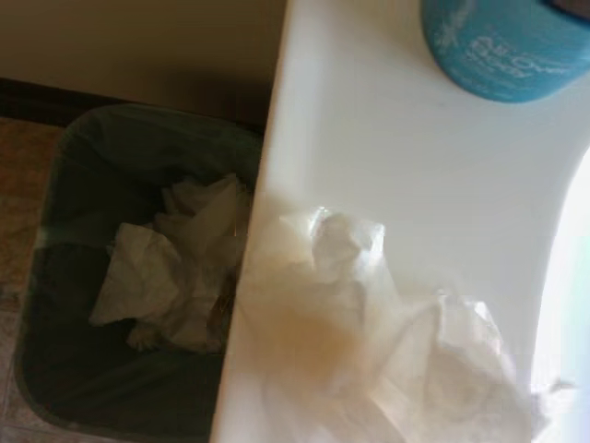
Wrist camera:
the tissue at <369, 341> camera range	16.0 cm
